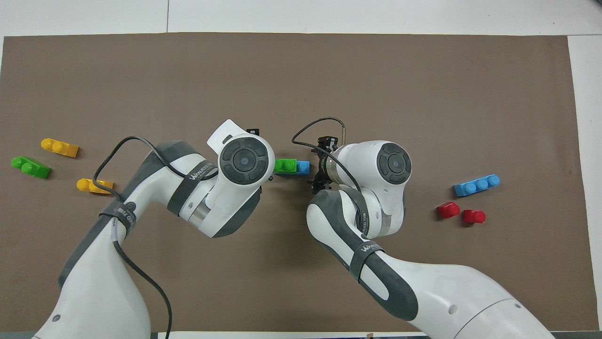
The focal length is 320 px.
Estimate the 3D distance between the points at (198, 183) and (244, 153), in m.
0.09
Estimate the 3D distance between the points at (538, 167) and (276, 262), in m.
0.73
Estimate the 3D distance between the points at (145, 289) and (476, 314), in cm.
75.5
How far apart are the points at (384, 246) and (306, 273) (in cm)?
21.3
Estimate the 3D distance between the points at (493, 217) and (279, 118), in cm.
62.2
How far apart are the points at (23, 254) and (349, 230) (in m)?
0.87
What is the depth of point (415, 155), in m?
0.86
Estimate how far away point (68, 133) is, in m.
0.87
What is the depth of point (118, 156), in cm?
85.9
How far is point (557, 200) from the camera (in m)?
0.84
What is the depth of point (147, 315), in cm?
38.1
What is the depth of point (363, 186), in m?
0.59
